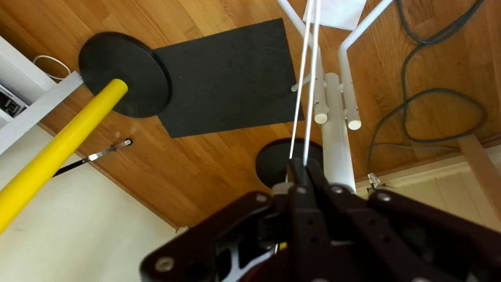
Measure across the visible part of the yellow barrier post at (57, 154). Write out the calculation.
Physical span ≈ 6.7 cm
Opposite edges: (47, 145), (65, 161)
Span in pixels = √((65 − 47)² + (161 − 145)²) = 24 px
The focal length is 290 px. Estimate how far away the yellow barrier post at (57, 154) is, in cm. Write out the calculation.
Depth = focal length × physical span / span in pixels = 290 × 6.7 / 24 = 81.0 cm
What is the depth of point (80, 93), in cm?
124.2
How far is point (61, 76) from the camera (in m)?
1.186
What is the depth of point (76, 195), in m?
1.462
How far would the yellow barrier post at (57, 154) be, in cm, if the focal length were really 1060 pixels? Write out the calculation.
Depth = focal length × physical span / span in pixels = 1060 × 6.7 / 24 = 295.9 cm
